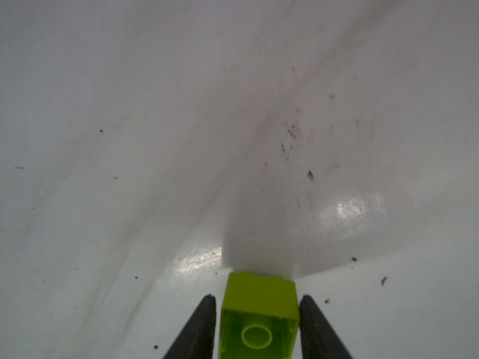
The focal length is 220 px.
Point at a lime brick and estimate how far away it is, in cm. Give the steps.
Position in the image: (259, 322)
Edge pixels: (221, 315), (298, 327)
Span in pixels = √((298 − 221)² + (327 − 315)²) = 78 px
Actual span ≈ 3.2 cm
Distance from the camera = focal length × actual span ÷ span in pixels = 220 × 3.2 ÷ 78 = 9.0 cm
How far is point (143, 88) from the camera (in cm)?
8.4
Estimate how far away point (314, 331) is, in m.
0.07
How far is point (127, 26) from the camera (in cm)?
7.8
